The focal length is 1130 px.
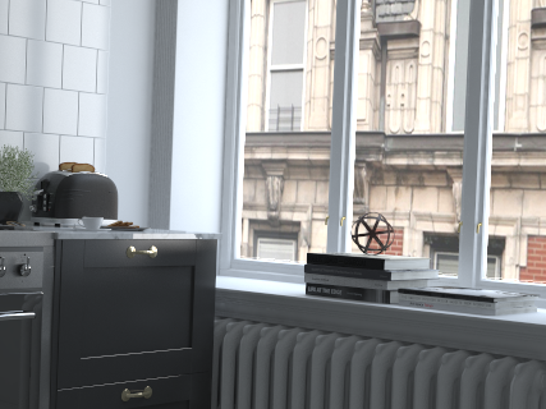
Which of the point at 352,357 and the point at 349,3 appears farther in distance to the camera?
the point at 349,3

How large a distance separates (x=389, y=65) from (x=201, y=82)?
791mm

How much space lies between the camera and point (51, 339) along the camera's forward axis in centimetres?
335

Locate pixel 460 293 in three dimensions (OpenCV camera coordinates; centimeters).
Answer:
(57, 27, 355)

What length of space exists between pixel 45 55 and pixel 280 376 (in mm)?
1432

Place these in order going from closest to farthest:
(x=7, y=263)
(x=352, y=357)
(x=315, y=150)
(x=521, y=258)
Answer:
1. (x=7, y=263)
2. (x=352, y=357)
3. (x=521, y=258)
4. (x=315, y=150)

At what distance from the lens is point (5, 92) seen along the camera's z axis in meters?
3.94

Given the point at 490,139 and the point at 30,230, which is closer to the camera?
the point at 30,230

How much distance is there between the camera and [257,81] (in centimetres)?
462

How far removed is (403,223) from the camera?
4.16 metres

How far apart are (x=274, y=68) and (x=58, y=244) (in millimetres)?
1527

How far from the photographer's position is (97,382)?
3.49 metres

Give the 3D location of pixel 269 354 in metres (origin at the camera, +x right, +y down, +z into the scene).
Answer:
(-0.01, 0.50, 3.81)

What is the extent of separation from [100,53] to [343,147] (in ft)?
3.22

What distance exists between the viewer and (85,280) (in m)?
3.45

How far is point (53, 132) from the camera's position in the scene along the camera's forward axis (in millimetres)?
4102

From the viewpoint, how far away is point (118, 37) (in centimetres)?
433

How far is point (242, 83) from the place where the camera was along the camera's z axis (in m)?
4.66

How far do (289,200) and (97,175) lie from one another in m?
0.86

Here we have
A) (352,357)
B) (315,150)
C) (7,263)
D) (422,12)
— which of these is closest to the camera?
(7,263)

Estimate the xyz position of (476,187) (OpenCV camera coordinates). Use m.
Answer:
(0.68, -0.06, 3.93)

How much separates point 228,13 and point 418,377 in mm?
1924

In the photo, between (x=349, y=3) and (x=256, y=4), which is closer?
(x=349, y=3)
